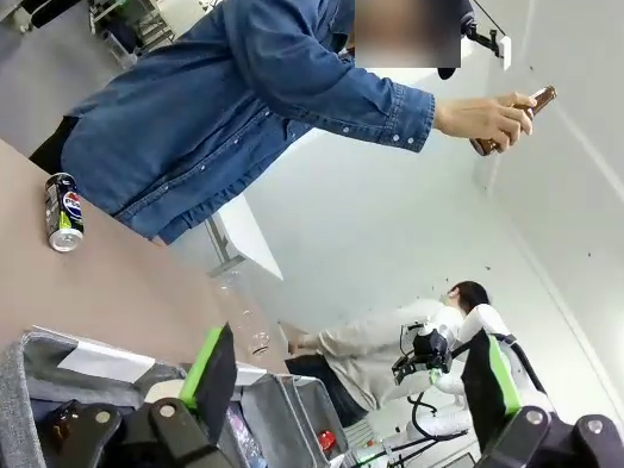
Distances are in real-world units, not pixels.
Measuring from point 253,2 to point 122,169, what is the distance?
352 mm

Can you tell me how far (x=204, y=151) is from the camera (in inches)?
28.92

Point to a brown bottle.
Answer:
(541, 100)

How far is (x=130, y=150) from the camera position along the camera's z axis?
26.80 inches

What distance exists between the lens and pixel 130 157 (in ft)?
2.248

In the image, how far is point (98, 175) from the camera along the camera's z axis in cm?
68.3

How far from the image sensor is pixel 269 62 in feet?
1.882

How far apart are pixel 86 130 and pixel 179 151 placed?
0.172 m

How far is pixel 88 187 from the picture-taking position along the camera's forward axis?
69.0cm

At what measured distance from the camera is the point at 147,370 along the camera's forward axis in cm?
47.9

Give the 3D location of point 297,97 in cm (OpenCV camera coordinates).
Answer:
(-2.1, -19.2, 58.5)

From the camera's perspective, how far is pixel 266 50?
1.888 ft

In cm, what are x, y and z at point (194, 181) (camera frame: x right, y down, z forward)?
(-21.6, -9.7, 77.2)

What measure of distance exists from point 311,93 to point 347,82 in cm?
5.2
